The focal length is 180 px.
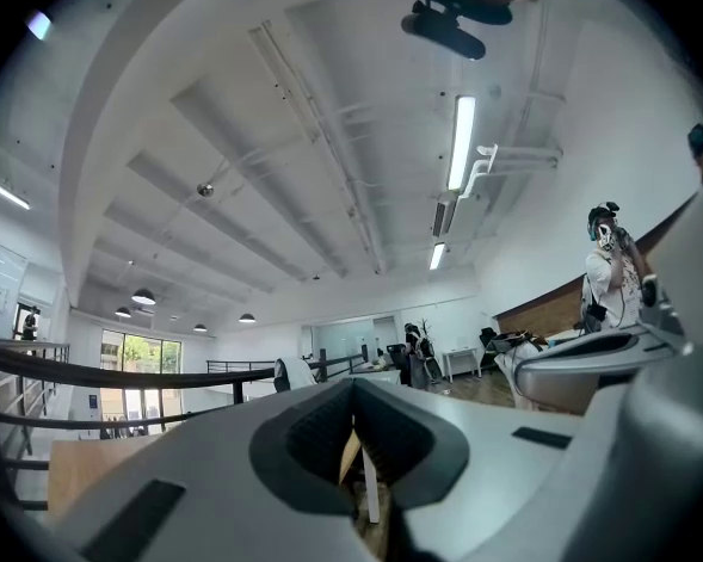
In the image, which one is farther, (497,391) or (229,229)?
(229,229)

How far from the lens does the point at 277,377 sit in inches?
45.86

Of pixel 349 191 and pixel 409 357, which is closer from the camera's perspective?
pixel 349 191

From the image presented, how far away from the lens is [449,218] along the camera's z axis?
2.391m

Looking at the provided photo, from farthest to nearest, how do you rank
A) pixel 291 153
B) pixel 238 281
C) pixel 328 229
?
pixel 238 281 → pixel 328 229 → pixel 291 153

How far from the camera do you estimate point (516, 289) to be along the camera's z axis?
9.278ft

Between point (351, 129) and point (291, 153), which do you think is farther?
point (291, 153)

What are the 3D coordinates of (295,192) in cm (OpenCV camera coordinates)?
(-91.1, -145.8, 272.6)

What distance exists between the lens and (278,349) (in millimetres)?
4990

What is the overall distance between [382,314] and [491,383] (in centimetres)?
306.5

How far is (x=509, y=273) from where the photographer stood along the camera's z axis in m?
3.020

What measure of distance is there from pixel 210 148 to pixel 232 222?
64.45 inches

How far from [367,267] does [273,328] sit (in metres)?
3.442

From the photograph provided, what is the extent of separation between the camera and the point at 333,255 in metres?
4.650

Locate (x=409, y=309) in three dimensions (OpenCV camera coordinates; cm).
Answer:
(157.3, 76.4, 466.7)

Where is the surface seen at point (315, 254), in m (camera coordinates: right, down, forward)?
(-0.921, -0.683, 4.564)

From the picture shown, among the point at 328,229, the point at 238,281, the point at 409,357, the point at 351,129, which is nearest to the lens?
the point at 351,129

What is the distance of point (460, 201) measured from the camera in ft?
6.974

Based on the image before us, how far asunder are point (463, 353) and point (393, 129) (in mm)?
4723

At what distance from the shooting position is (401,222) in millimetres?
3355

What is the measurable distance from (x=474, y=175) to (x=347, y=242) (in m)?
2.872

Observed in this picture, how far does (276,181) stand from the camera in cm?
247.8

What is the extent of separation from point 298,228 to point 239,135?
1893mm
